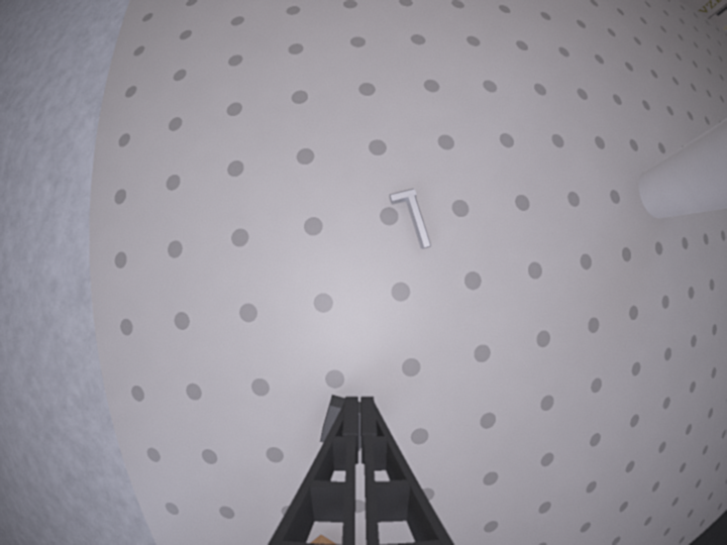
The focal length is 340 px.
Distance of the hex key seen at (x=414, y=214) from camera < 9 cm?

no

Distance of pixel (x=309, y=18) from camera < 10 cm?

no

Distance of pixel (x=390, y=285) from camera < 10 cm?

no

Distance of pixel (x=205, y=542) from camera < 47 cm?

yes

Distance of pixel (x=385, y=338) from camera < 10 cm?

no

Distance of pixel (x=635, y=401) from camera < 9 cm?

no

